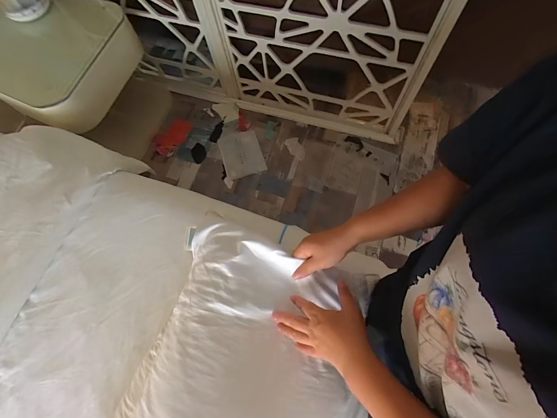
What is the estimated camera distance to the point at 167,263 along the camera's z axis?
0.850 m

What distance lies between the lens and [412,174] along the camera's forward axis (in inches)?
52.65

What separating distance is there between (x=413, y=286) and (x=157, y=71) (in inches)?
62.12

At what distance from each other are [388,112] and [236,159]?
2.479 feet

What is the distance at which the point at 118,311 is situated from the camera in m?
0.806

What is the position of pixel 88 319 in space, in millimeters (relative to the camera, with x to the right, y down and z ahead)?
(-530, 308, 793)

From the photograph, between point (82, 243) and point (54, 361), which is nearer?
point (54, 361)

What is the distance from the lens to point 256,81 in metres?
1.377

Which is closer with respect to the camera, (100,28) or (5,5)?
(5,5)

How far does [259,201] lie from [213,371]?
3.180 feet

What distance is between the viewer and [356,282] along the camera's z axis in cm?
59.5

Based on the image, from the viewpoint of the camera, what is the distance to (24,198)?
89.5 centimetres

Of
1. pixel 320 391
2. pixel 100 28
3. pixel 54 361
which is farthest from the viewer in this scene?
pixel 100 28

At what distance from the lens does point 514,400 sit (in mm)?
200

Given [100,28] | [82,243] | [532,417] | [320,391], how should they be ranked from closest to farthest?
1. [532,417]
2. [320,391]
3. [82,243]
4. [100,28]

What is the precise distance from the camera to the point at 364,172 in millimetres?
1385

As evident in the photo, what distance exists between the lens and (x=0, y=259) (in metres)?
0.816

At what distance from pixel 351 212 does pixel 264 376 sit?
3.248 feet

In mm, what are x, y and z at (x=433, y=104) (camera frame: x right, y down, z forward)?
(780, -525, 1428)

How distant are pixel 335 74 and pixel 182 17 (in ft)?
2.243

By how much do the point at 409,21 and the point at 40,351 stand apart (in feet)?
4.841

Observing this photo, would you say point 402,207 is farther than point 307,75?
No

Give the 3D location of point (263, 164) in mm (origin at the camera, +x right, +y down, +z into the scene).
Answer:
(-77, -223, 1433)
